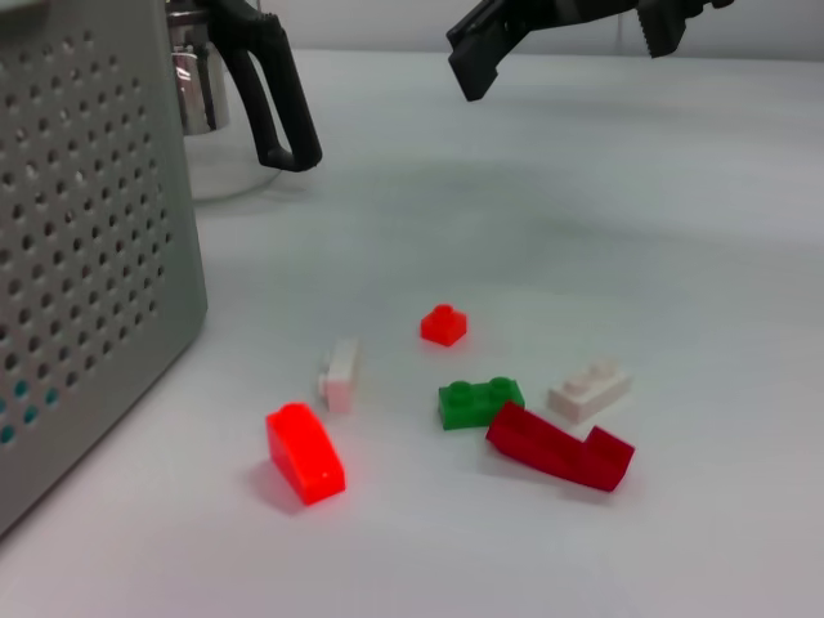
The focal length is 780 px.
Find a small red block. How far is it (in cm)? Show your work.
Pixel: (444, 325)
Edges: (423, 318), (466, 331)
Apparent span = sqrt((466 - 423)**2 + (331 - 318)**2) = 45 px
Actual span ~ 2.1 cm
Distance from the camera = focal length * actual span / apparent span = 780 * 2.1 / 45 = 36.4 cm
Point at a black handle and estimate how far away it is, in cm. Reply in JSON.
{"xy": [241, 31], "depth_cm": 45.4}
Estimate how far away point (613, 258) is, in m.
0.423
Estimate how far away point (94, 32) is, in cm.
26.2
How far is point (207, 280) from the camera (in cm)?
41.9
